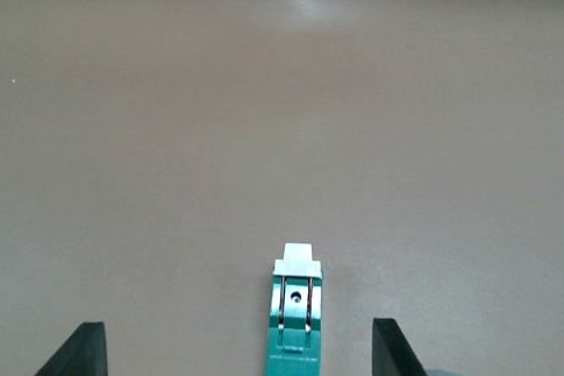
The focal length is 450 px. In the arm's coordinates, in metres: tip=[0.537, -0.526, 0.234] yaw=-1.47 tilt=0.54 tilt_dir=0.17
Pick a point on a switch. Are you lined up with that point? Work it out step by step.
Switch: pixel (293, 353)
Where the gripper would land: (270, 352)
Offset right in the image ≈ 0.018 m
Offset up in the image ≈ -0.001 m
Image right, in the arm's axes = (cos(yaw), sin(yaw)) = (cos(-1.47), sin(-1.47)) = (0.101, -0.995)
Image up, in the arm's axes = (-sin(yaw), cos(yaw)) = (0.995, 0.101)
Move = offset right × image right + offset up × image up = 0.018 × (0.101, -0.995) + (-0.001) × (0.995, 0.101) = (0.001, -0.018) m
Goal = tip + move = (0.537, -0.526) + (0.001, -0.018) = (0.538, -0.544) m
Length of the move = √(0.001² + (-0.018)²) = 0.018 m
Lined up (within 0.02 m)? 0.018 < 0.02, so yes
